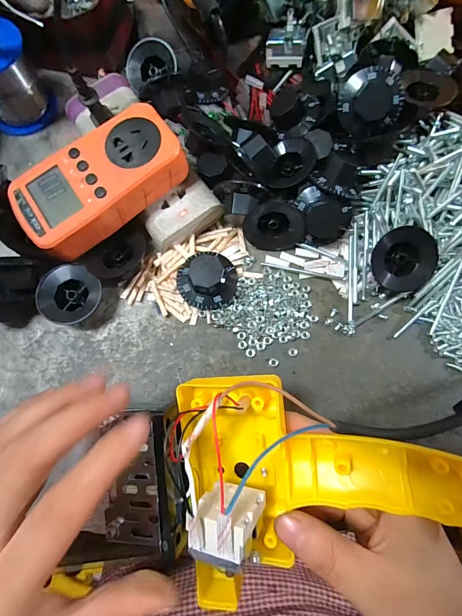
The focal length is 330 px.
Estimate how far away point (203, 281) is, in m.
0.25
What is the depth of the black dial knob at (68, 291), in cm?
26.3
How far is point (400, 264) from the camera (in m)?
0.25
